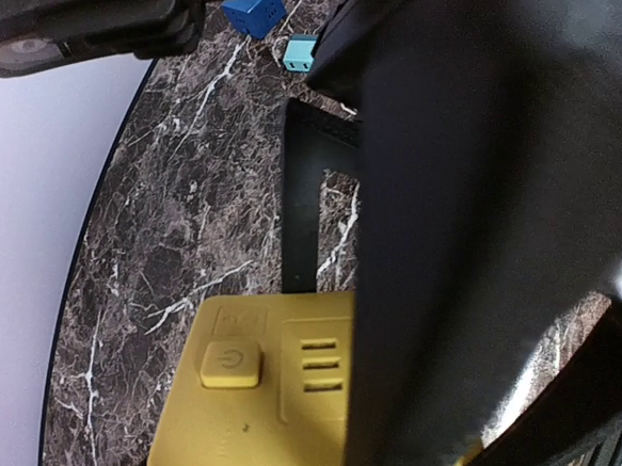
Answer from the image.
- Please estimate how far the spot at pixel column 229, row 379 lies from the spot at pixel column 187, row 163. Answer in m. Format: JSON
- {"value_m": 0.428}
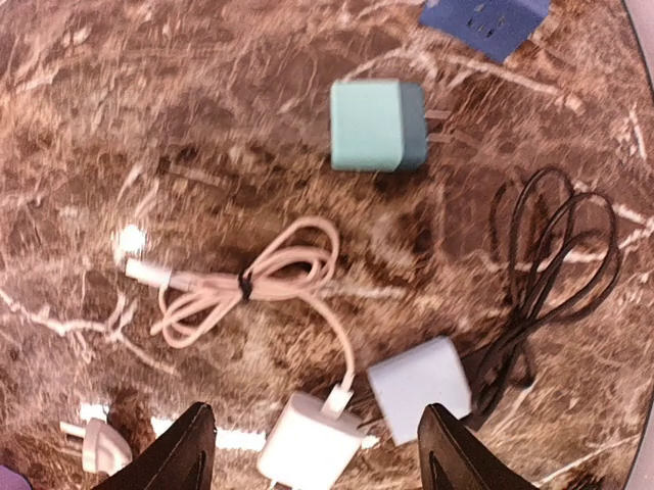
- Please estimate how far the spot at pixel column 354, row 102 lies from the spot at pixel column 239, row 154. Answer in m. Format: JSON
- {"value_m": 0.066}
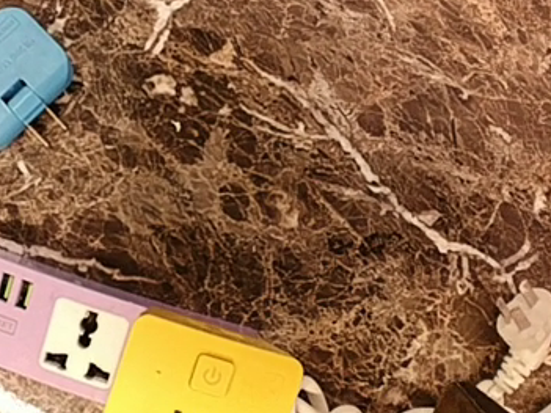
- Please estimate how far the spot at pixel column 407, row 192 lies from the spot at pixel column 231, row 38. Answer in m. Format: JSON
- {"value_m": 0.123}
